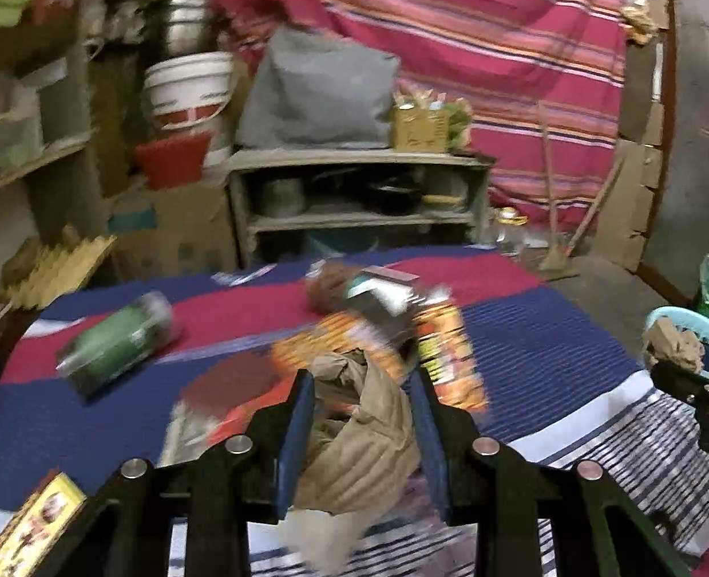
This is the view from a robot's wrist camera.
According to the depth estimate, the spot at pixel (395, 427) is 109 mm from the camera.
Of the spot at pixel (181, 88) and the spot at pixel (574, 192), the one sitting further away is the spot at pixel (574, 192).
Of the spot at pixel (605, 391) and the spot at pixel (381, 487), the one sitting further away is the spot at pixel (605, 391).
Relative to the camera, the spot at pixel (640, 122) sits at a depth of 1222 mm.
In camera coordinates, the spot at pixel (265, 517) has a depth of 60 mm.
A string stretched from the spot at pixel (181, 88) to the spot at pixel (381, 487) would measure 1125 mm.
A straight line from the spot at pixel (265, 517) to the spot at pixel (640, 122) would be 2094 mm long.
